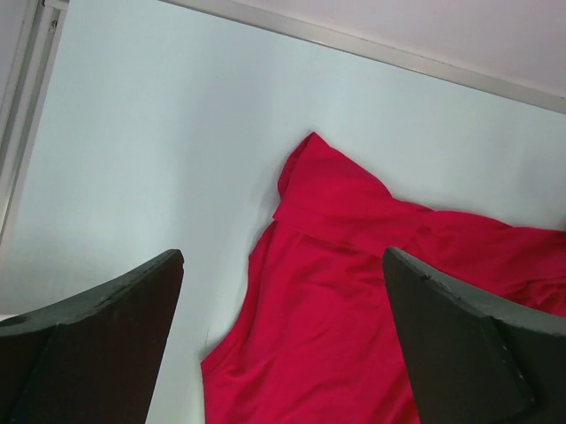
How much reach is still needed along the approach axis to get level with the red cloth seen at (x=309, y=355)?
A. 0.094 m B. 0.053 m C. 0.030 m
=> B
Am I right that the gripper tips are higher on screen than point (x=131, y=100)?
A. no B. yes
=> A
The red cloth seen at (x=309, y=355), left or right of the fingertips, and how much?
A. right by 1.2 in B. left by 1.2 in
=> A
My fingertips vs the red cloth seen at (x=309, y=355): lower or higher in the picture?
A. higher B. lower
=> A
